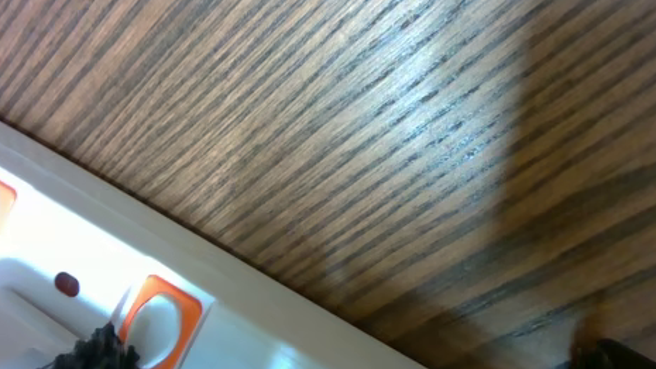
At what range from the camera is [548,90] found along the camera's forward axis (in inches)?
3.28

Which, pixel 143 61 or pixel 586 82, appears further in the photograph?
pixel 143 61

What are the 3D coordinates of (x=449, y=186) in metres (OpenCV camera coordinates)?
(0.026, 0.000, 0.094)

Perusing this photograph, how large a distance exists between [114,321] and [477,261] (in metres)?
0.08

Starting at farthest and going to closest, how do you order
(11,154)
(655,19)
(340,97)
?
(11,154) > (340,97) > (655,19)

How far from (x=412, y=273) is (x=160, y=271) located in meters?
0.06

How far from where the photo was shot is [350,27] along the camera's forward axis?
3.73 inches

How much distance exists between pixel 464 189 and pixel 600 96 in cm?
3.1

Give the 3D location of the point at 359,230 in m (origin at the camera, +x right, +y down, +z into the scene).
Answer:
(0.007, 0.011, 0.104)

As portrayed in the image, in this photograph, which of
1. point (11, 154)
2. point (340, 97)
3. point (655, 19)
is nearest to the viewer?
point (655, 19)

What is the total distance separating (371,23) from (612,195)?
2.29 inches

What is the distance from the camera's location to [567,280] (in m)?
0.09

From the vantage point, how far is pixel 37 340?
9.4cm

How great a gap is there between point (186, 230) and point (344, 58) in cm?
5.9

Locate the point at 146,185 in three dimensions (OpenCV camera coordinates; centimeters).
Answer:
(-4.7, 0.0, 12.5)

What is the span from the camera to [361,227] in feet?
0.34

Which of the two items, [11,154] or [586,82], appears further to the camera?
[11,154]

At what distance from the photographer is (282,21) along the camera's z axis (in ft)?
0.33

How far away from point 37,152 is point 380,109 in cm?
9.3

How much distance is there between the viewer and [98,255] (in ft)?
0.35

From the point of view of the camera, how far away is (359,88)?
0.10 metres

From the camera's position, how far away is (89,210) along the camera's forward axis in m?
0.11
